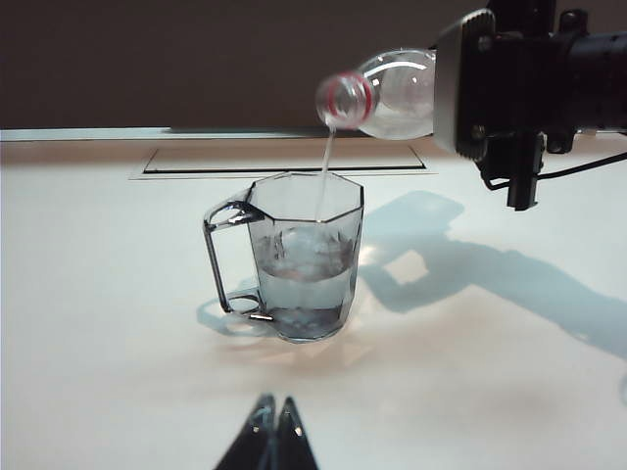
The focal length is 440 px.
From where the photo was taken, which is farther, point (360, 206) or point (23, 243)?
point (23, 243)

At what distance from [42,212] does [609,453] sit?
0.54 meters

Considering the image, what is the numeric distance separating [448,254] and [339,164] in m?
0.25

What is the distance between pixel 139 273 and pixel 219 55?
14.55 inches

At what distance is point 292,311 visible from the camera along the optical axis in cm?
30.7

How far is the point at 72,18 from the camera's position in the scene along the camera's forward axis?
1.928ft

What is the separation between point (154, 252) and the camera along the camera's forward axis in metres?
0.42

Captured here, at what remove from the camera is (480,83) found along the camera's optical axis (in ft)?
0.80

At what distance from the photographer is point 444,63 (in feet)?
0.82

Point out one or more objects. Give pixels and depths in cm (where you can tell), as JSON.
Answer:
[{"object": "rectangular hatch", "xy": [284, 159], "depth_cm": 63.0}, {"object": "mug", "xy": [307, 256], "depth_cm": 27.8}, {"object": "bottle", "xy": [392, 88], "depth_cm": 27.4}, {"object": "thin stream", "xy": [324, 175]}]

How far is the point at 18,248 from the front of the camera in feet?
1.40

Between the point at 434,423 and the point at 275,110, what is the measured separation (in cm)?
52.6

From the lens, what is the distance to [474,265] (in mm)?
409

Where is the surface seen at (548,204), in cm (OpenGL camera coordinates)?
(26.1, 3.7, -51.6)

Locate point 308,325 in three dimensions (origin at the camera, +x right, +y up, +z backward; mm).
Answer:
(-10, -63, -314)

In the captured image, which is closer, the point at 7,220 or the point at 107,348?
the point at 107,348

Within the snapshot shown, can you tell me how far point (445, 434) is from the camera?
259 millimetres

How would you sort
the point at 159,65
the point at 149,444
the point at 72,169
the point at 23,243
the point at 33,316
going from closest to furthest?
the point at 149,444 → the point at 33,316 → the point at 23,243 → the point at 72,169 → the point at 159,65
